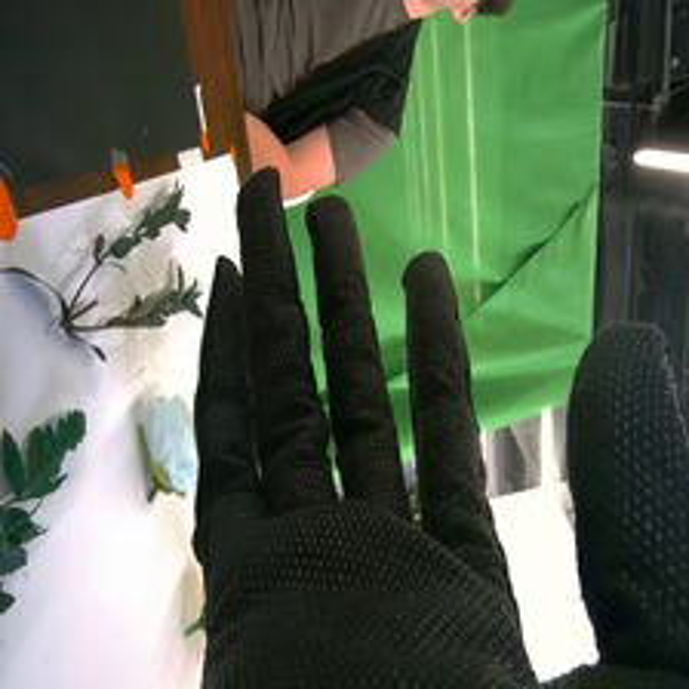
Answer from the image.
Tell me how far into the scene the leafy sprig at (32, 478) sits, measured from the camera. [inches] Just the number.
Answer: 6.1
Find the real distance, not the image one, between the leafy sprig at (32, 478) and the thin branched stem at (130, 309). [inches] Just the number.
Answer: 3.3
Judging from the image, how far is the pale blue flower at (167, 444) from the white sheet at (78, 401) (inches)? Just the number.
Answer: 1.9
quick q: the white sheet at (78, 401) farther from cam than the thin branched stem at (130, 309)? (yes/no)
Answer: No.
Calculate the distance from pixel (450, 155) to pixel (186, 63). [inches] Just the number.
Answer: 51.0
